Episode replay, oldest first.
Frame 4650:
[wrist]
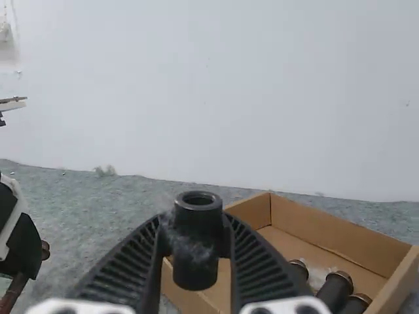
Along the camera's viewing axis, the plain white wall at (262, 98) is 0.400 meters out.
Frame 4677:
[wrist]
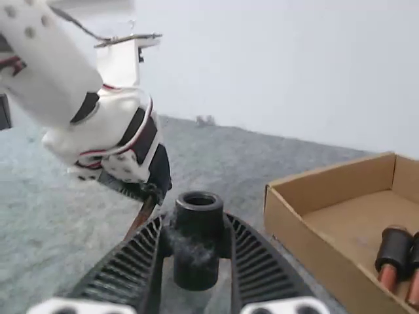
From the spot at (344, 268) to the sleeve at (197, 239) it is 0.107 meters.
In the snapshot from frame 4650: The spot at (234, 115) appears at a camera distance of 0.419 meters.
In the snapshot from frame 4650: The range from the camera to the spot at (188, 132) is 0.449 meters.
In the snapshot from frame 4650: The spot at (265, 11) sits 0.370 meters from the camera.
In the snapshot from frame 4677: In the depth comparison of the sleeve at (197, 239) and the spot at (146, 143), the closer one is the sleeve at (197, 239).
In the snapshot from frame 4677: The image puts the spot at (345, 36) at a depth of 0.367 meters.
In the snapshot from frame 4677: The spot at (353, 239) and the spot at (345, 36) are 0.256 meters apart.
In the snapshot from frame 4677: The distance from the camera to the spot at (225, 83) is 0.486 meters.
